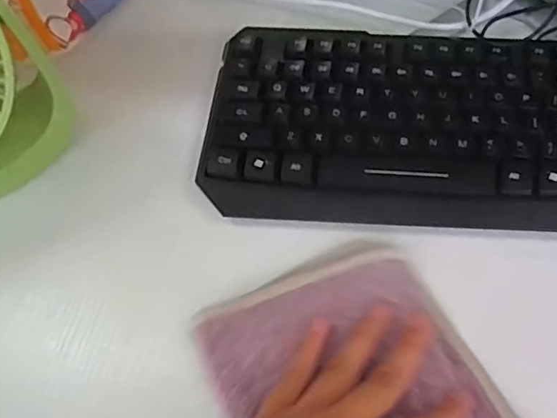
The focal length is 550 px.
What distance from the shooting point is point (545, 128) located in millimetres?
338

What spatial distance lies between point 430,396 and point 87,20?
0.37 metres

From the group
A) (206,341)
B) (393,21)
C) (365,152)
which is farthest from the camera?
(393,21)

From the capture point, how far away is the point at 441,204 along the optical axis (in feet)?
1.11

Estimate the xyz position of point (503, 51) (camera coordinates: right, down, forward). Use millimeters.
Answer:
(159, -113, 376)

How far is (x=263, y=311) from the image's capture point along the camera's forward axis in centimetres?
33.4

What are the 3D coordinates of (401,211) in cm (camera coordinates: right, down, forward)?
(7.8, 0.2, 34.3)

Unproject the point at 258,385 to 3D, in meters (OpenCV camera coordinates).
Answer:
(-0.010, 0.099, 0.313)

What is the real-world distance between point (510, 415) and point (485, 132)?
7.09 inches

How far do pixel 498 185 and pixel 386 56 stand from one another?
0.13 meters

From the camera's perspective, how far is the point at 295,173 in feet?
1.20

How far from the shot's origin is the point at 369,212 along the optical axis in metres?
0.35

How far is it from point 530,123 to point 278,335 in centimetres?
21.1

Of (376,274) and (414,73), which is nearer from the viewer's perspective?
(376,274)

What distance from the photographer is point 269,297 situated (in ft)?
1.11

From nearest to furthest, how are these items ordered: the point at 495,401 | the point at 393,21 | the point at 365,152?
the point at 495,401, the point at 365,152, the point at 393,21

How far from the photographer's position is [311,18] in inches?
18.66

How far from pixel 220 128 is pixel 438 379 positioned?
0.22 m

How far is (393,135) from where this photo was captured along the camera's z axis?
36.1 centimetres

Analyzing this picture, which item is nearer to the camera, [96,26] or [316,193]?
[316,193]

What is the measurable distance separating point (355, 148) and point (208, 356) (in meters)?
0.16

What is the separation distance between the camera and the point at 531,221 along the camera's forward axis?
324 millimetres

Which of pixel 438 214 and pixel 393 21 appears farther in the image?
pixel 393 21
